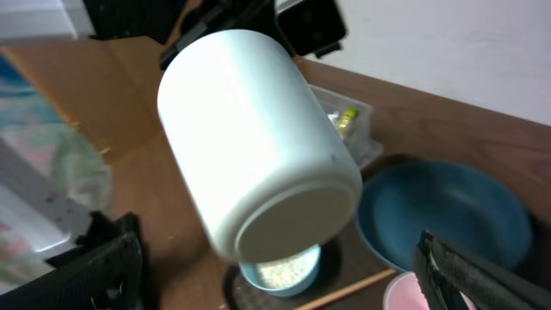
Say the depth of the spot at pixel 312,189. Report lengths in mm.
About 85 mm.
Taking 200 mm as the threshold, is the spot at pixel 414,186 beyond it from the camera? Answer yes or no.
yes
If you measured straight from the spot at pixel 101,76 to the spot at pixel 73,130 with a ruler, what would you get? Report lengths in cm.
Just about 19.7 cm.
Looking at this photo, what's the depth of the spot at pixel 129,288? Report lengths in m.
Looks like 0.088 m.
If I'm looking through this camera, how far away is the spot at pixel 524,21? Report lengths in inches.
Around 17.2 in.
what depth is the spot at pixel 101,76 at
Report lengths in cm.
I'd say 79.1 cm.
